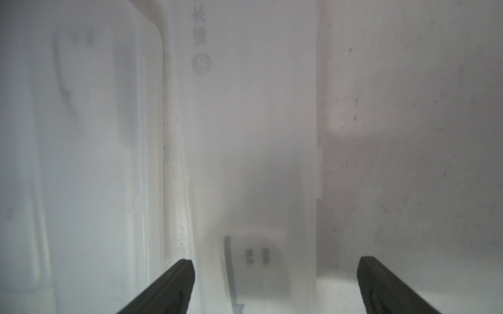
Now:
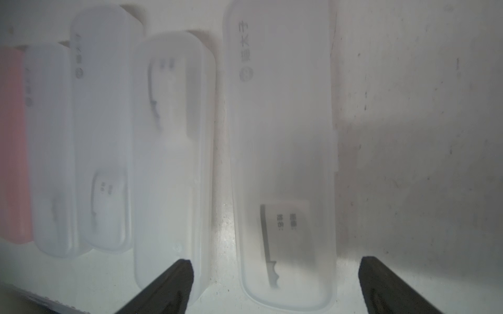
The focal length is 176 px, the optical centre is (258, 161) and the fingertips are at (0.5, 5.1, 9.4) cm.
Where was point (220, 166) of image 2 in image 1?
[171, 181]
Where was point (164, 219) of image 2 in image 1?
[94, 254]
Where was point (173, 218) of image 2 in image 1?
[108, 252]
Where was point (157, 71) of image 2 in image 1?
[68, 47]
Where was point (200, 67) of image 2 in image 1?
[135, 46]
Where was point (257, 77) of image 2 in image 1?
[217, 69]
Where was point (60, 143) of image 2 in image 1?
out of view
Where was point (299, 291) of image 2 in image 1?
out of view
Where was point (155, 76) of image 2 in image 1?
[64, 53]
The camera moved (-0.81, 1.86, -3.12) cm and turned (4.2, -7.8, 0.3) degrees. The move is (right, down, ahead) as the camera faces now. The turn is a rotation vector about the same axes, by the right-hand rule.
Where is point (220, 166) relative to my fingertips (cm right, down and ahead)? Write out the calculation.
In image 1: (171, 181)
Lens distortion: small
With the camera's turn undone = (171, 181) rotated by (-4.2, 7.8, -0.3) degrees = (198, 193)
Parallax in y = 193 - 166 = 27 px
Pixels from centre = 193 - 161 = 32 px
Depth = (focal length * move down - pixels from centre * move ahead) / parallax = (176 * 1.86 - 32 * (-3.12)) / 27 = (327.36 - (-99.84)) / 27 = 427.2 / 27 = 15.8 cm
Right of the camera = (x - centre x) * depth / focal length = (220 - 258) * 15.8 / 176 = -3.4 cm
Down from the camera = (y - centre y) * depth / focal length = (166 - 161) * 15.8 / 176 = 0.4 cm
From the fingertips = (right, down, depth) - fingertips = (-3.4, 0.4, 15.8) - (0.5, 5.1, 9.4) = (-3.9, -4.7, 6.4) cm
If I closed now, would that point be between the fingertips? no
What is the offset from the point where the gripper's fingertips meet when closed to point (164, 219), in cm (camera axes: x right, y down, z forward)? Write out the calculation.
In image 1: (94, 254)
Lens distortion: small
With the camera's turn undone = (94, 254) rotated by (-4.2, 7.8, -0.3) degrees = (129, 261)
Parallax in y = 261 - 219 = 42 px
Pixels from centre = 261 - 161 = 100 px
Depth = (focal length * move down - pixels from centre * move ahead) / parallax = (176 * 1.86 - 100 * (-3.12)) / 42 = (327.36 - (-312)) / 42 = 639.36 / 42 = 15.2 cm
Right of the camera ≈ -8.2 cm
Down from the camera ≈ 4.7 cm
From the fingertips = (right, down, depth) - fingertips = (-8.2, 4.7, 15.2) - (0.5, 5.1, 9.4) = (-8.7, -0.4, 5.8) cm
If I closed now, would that point be between the fingertips? no
